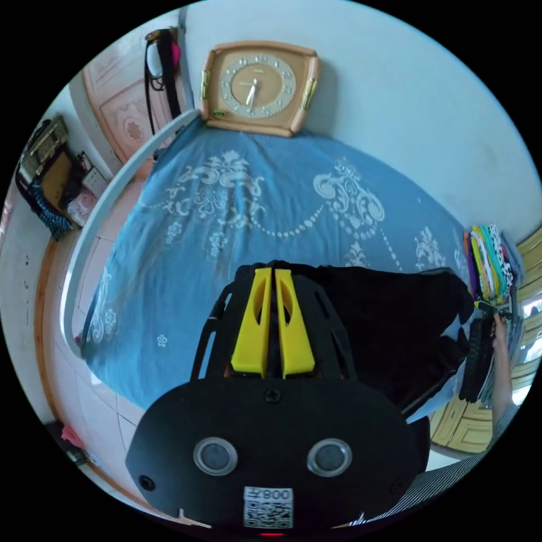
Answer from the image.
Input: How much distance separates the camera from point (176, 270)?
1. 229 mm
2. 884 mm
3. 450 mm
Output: 3
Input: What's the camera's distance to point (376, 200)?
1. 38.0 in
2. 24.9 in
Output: 2
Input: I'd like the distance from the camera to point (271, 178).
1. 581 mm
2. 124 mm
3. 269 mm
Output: 1
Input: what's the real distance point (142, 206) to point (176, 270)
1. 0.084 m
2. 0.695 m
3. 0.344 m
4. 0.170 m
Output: 3
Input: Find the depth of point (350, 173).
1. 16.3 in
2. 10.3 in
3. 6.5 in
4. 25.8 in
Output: 4
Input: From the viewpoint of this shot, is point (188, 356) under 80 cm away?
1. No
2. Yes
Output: 2
